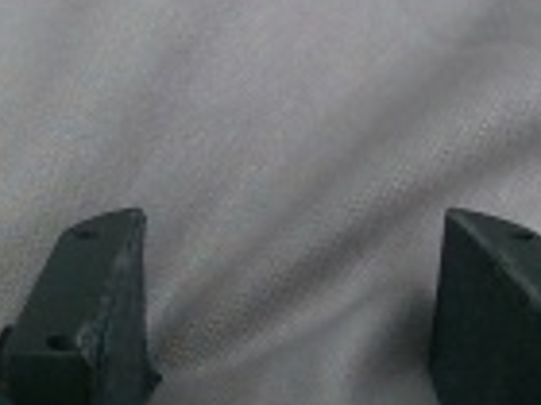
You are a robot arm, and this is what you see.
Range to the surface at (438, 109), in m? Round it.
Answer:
0.11
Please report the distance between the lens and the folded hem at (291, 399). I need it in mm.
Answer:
93
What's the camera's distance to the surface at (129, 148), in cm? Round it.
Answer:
11
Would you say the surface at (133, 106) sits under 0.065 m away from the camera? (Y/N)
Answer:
N
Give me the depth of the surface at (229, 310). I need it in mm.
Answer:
98
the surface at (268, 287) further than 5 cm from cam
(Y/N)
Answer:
Y
